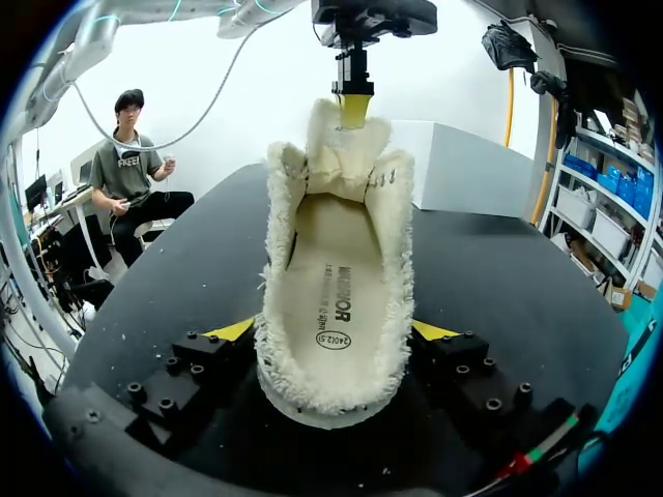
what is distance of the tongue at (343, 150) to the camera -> About 16.9 cm.
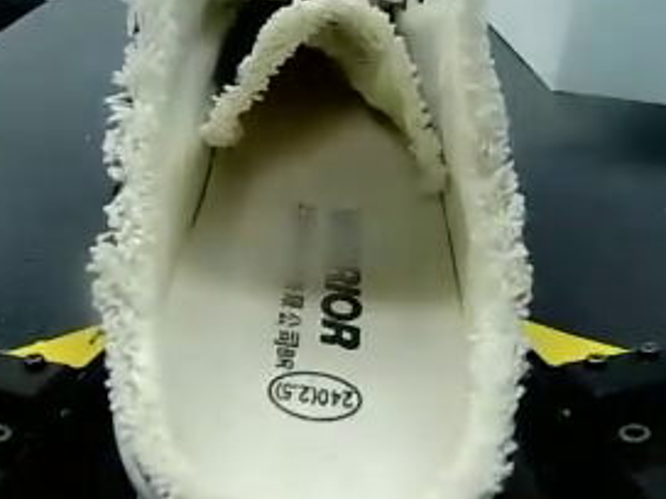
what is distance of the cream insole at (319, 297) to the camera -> About 11.3 cm.
